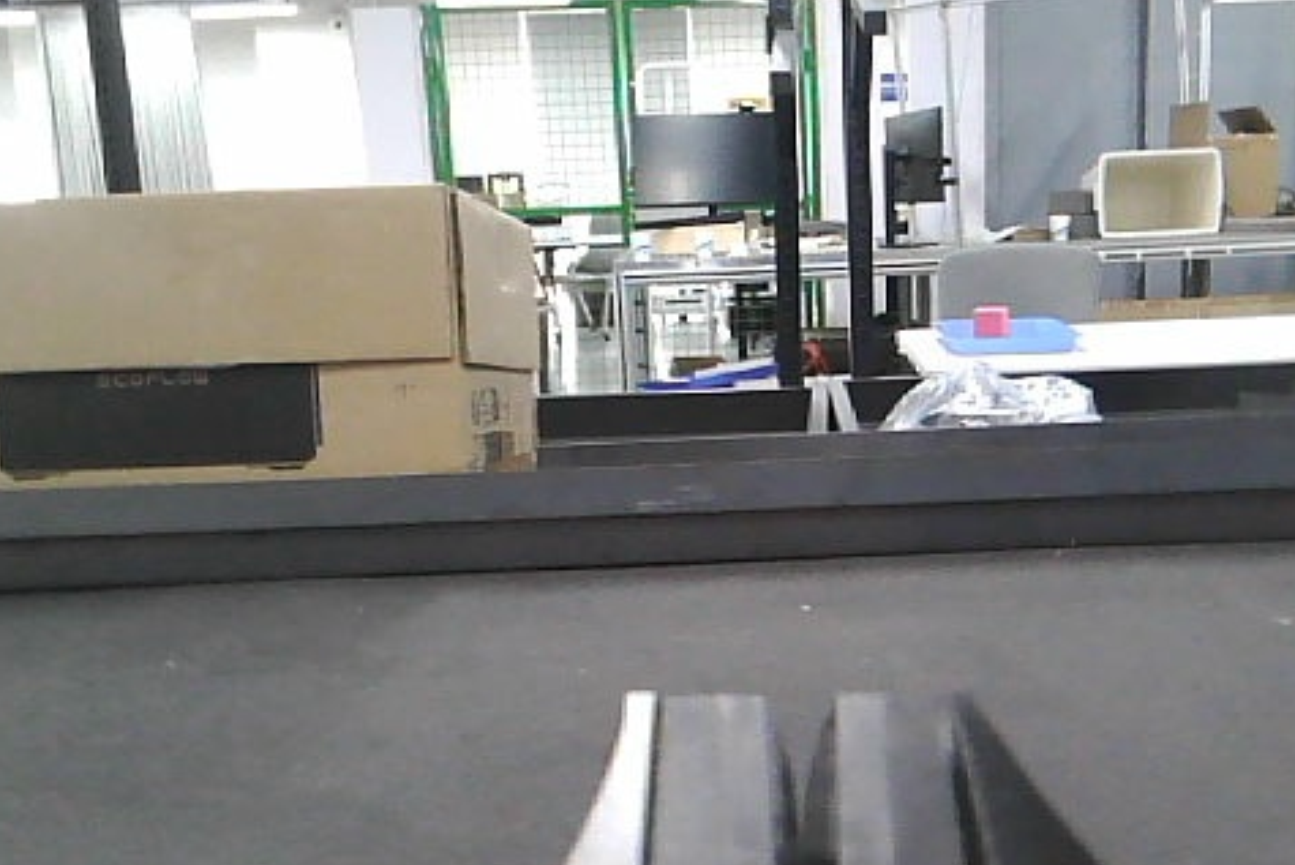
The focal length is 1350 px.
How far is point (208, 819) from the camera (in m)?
0.634
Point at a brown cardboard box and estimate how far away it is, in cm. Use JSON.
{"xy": [353, 328], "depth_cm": 103.9}
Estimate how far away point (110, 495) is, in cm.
101.4
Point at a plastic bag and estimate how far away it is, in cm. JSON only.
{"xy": [971, 397], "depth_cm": 166.4}
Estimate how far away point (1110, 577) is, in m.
0.909
